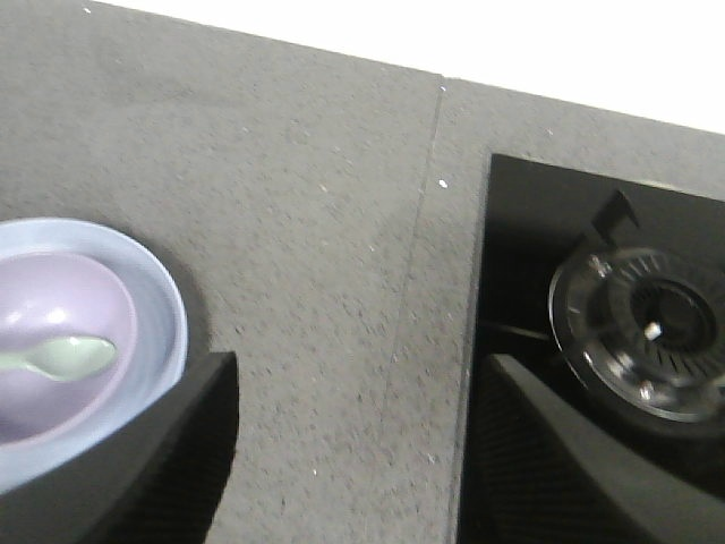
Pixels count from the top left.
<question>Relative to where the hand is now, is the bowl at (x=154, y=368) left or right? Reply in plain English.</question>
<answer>To reach the bowl at (x=154, y=368), the hand has to go left.</answer>
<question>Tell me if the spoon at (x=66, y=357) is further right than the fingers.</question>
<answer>No.</answer>
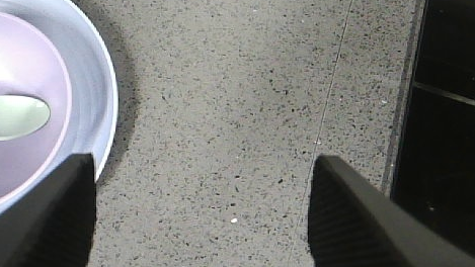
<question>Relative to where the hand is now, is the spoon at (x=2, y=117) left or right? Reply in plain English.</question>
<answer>To reach the spoon at (x=2, y=117), the hand has to go left.</answer>
